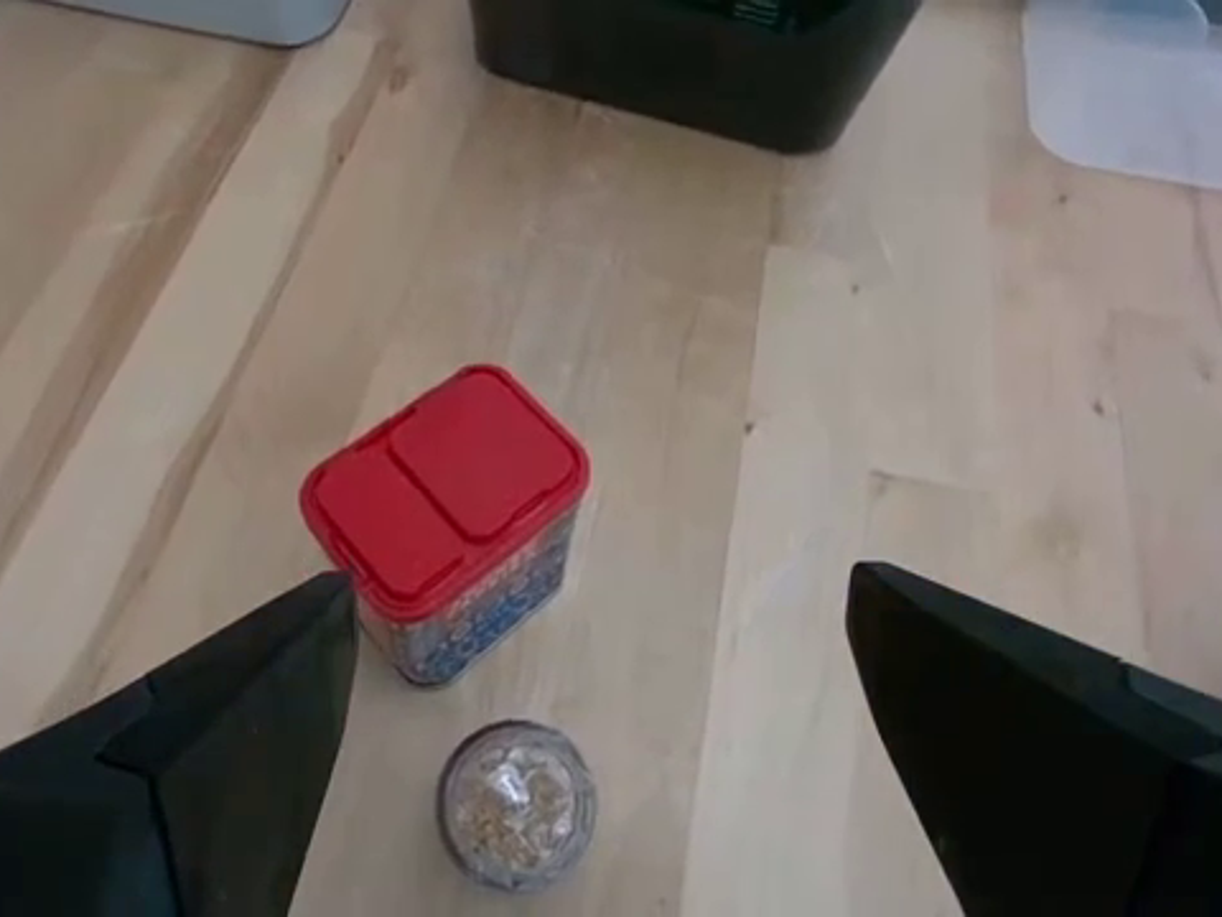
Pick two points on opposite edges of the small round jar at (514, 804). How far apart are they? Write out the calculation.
Actual span ≈ 3.7 cm
Opposite edges: (439, 804), (596, 804)
Apparent span = 596 − 439 = 157 px
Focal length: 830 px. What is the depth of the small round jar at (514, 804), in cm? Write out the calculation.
Depth = focal length × actual span / apparent span = 830 × 3.7 / 157 = 19.6 cm
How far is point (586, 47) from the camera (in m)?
0.356
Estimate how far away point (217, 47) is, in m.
0.393
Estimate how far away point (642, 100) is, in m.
0.372
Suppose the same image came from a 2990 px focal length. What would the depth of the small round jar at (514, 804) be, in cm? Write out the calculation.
Depth = focal length × actual span / apparent span = 2990 × 3.7 / 157 = 70.5 cm
